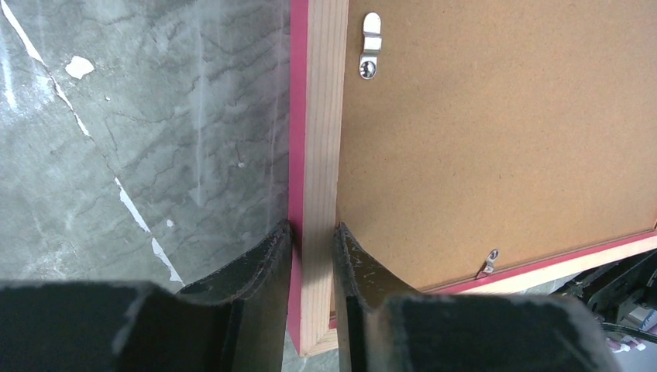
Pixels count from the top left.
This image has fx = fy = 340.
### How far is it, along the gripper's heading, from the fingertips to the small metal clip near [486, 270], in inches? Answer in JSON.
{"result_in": 0.4}

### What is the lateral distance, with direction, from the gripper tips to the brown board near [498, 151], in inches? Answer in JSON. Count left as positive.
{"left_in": -3.8}

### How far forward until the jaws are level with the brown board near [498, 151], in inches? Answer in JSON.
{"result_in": 1.8}

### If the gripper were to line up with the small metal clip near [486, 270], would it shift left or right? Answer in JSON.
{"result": "right"}

